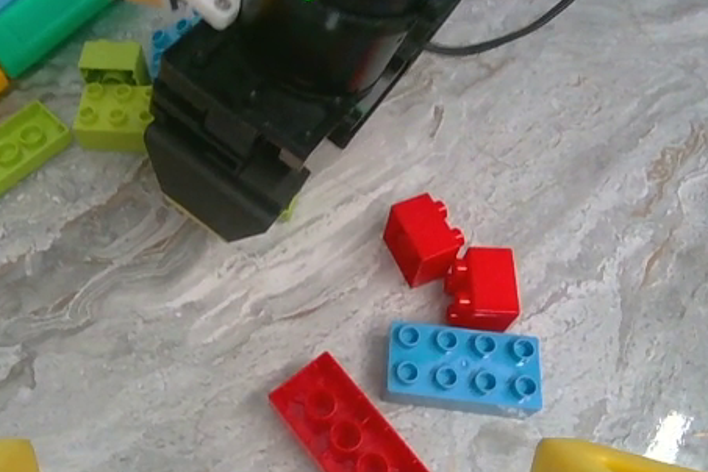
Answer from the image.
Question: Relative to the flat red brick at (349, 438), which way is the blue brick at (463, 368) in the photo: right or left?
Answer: right

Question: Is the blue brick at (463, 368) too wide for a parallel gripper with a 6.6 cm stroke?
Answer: no

